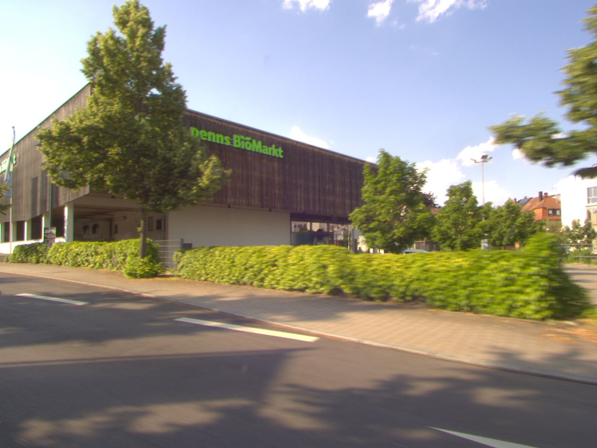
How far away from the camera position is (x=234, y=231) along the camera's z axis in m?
30.6

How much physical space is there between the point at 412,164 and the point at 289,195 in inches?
521

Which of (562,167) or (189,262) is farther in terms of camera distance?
(189,262)

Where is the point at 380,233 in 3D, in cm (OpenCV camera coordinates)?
(393, 44, 1832)

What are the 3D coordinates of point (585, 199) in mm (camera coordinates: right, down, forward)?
(45098, -3694, 59672)

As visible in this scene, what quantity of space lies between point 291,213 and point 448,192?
14.6m

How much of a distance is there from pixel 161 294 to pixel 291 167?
21.3 metres

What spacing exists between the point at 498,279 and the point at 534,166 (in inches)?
74.9

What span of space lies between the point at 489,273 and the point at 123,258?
13.8 metres

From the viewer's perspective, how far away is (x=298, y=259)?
945cm

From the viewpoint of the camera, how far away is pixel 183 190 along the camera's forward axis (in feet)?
37.8

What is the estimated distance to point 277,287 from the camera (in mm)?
9843

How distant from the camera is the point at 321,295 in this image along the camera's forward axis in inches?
352

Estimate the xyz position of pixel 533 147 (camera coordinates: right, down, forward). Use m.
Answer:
(3.29, -1.03, 5.34)

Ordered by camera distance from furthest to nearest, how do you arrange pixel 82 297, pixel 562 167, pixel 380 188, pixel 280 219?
pixel 280 219 → pixel 380 188 → pixel 82 297 → pixel 562 167

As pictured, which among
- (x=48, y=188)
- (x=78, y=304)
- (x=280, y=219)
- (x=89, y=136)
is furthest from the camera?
(x=280, y=219)

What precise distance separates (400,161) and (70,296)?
1409 cm

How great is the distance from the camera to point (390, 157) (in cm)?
1931

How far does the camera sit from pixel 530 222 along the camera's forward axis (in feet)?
125

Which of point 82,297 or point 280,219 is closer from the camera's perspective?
point 82,297

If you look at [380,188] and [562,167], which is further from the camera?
[380,188]

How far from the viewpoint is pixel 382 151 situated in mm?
18422

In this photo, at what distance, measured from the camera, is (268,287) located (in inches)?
396
